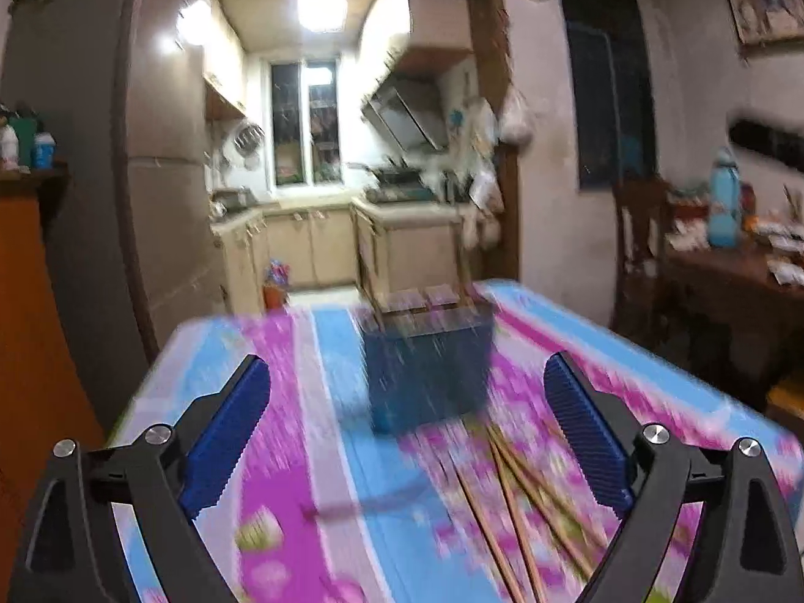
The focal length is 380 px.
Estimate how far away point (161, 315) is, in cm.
81.4
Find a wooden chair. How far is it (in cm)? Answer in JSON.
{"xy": [639, 249], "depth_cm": 182.9}
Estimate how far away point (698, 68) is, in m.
1.611
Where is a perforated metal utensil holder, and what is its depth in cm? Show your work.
Position in the image: (428, 372)
Edge pixels: (365, 377), (491, 365)
Size in the image = sqrt((491 - 365)^2 + (377 - 365)^2) = 127 px
True size: about 13.6 cm
Depth = focal length * true size / size in the image = 380 * 13.6 / 127 = 40.7 cm
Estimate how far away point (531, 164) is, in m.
1.635
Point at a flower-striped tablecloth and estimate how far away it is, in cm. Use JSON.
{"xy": [297, 445], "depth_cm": 36.8}
